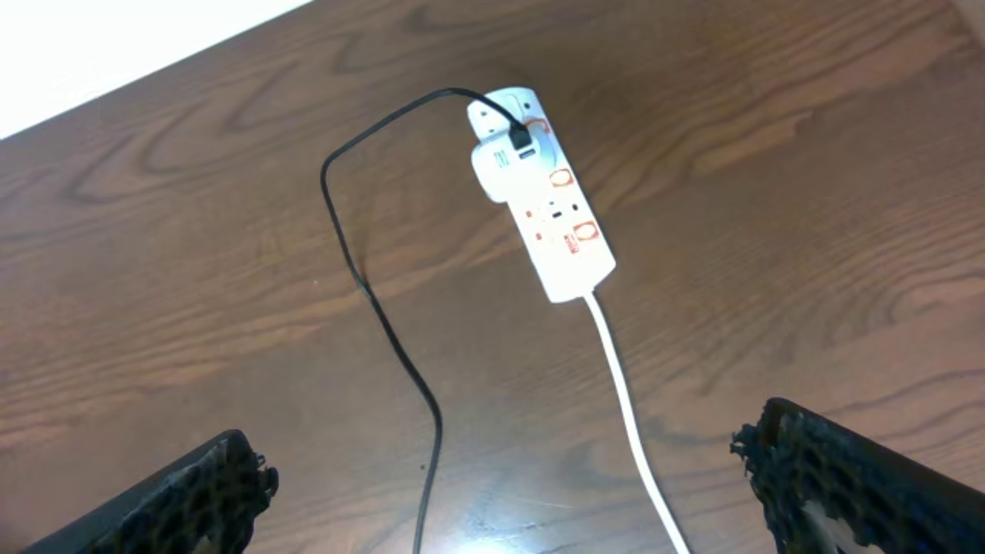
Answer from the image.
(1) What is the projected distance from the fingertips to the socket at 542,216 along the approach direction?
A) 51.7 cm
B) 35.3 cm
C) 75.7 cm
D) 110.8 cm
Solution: B)
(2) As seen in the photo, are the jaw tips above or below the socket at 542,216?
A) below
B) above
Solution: A)
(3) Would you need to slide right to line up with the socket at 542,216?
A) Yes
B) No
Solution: A)
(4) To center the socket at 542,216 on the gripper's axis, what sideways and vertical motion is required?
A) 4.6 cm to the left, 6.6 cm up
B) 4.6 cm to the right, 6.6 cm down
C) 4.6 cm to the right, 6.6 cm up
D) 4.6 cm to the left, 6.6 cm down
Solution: B)
